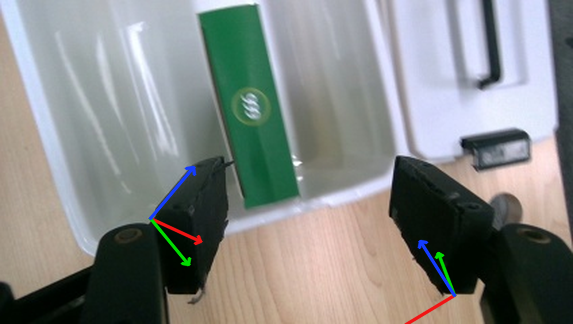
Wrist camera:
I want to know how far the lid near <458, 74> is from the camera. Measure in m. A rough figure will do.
0.28 m
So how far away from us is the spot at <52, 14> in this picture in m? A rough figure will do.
0.24 m
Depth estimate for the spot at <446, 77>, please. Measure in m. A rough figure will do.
0.28 m
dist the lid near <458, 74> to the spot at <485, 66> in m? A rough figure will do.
0.03 m
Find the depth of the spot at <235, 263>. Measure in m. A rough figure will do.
0.28 m
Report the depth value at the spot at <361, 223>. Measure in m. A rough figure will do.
0.30 m
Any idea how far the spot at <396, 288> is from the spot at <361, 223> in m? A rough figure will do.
0.08 m
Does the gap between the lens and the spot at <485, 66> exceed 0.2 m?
yes
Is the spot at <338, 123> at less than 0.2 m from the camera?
no
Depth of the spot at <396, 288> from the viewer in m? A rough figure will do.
0.31 m
